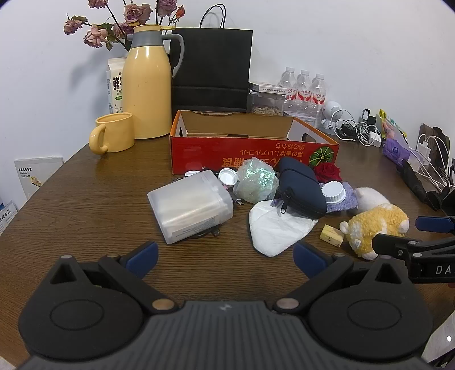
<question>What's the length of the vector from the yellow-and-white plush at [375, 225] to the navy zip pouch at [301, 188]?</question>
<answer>~4.4 inches</answer>
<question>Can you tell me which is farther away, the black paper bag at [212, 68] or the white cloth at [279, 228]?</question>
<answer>the black paper bag</answer>
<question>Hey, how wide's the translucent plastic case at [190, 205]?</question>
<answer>~3.3 inches</answer>
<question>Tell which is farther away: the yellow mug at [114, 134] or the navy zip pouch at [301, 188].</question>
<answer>the yellow mug</answer>
